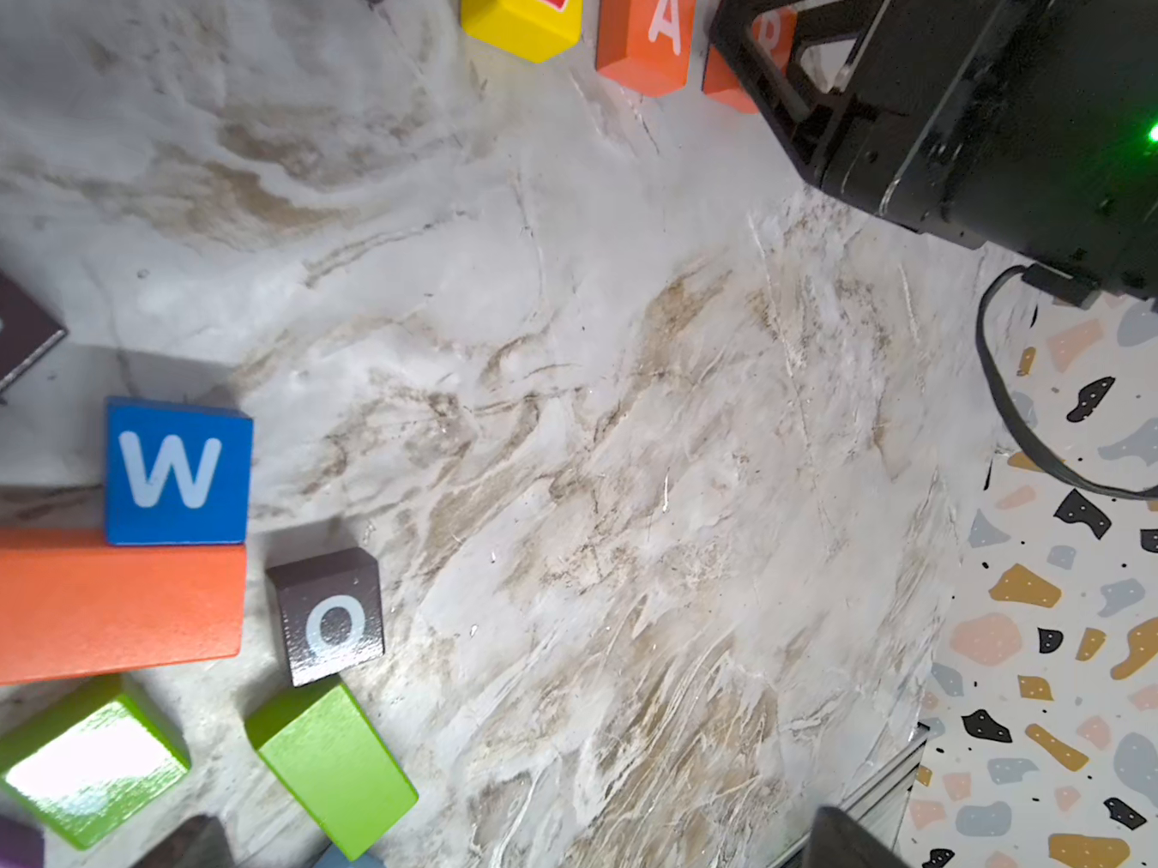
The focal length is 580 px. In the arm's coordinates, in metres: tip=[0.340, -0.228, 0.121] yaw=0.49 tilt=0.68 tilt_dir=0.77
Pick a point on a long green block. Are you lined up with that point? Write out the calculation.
Long green block: pixel (314, 738)
Spot straight below the gripper: (320, 625)
Error right in the picture ≈ -0.004 m
Error up in the picture ≈ -0.034 m
Picture right, in the arm's axes = (cos(yaw), sin(yaw)) = (cos(0.49), sin(0.49)) = (0.882, 0.471)
Picture up, in the arm's axes = (-sin(yaw), cos(yaw)) = (-0.471, 0.882)
Move = error right * picture right + error up * picture up = -0.004 * (0.882, 0.471) + (-0.034) * (-0.471, 0.882) = (0.012, -0.032) m
Target = tip + move = (0.340, -0.228) + (0.012, -0.032) = (0.352, -0.260) m
Distance to move = sqrt(0.012^2 + (-0.032)^2) = 0.034 m
Lined up (within 0.02 m)? 0.034 >= 0.02, so no
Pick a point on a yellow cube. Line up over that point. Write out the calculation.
Yellow cube: pixel (520, 16)
Spot straight below the gripper: (320, 625)
Error right in the picture ≈ 0.065 m
Error up in the picture ≈ 0.149 m
Picture right, in the arm's axes = (cos(yaw), sin(yaw)) = (cos(0.49), sin(0.49)) = (0.882, 0.471)
Picture up, in the arm's axes = (-sin(yaw), cos(yaw)) = (-0.471, 0.882)
Move = error right * picture right + error up * picture up = 0.065 * (0.882, 0.471) + 0.149 * (-0.471, 0.882) = (-0.013, 0.162) m
Target = tip + move = (0.340, -0.228) + (-0.013, 0.162) = (0.327, -0.066) m
Distance to move = sqrt((-0.013)^2 + 0.162^2) = 0.163 m
Lined up already (within 0.02 m)? 0.163 >= 0.02, so no
